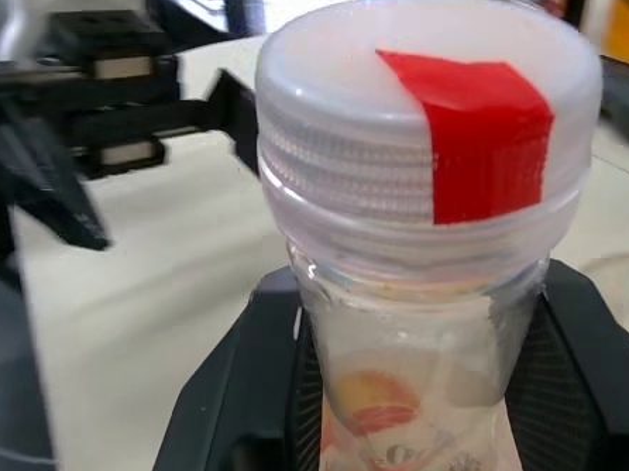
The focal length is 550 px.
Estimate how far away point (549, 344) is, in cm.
6.9
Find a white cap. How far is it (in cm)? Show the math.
Pixel: (347, 157)
Endpoints: (260, 131), (591, 131)
Span in the image = 591 - 260 = 331 px
True span ~ 3.6 cm
Depth = focal length * true span / span in the image = 550 * 3.6 / 331 = 6.0 cm
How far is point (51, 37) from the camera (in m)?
0.199
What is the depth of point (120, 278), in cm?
32.2
